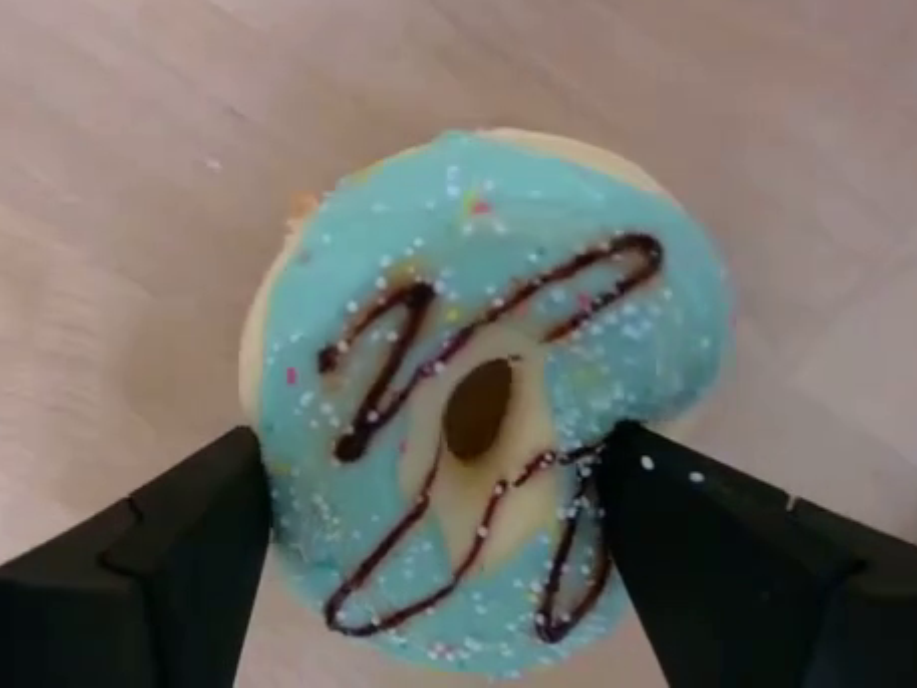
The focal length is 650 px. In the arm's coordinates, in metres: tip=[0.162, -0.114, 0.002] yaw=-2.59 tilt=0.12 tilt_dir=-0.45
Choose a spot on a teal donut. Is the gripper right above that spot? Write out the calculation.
Teal donut: at (488, 386)
Going straight down, the gripper lands at: (434, 442)
Error right in the image ≈ 0.008 m
Error up in the image ≈ 0.014 m
Image right, in the arm's axes = (cos(yaw), sin(yaw)) = (cos(-2.59), sin(-2.59)) = (-0.852, -0.524)
Image up, in the arm's axes = (-sin(yaw), cos(yaw)) = (0.524, -0.852)
Move = error right × image right + error up × image up = 0.008 × (-0.852, -0.524) + 0.014 × (0.524, -0.852) = (0.001, -0.016) m
Goal = tip + move = (0.162, -0.114) + (0.001, -0.016) = (0.163, -0.130) m
Length of the move = √(0.001² + (-0.016)²) = 0.016 m
Lined up (within 0.02 m)? 0.016 < 0.02, so yes
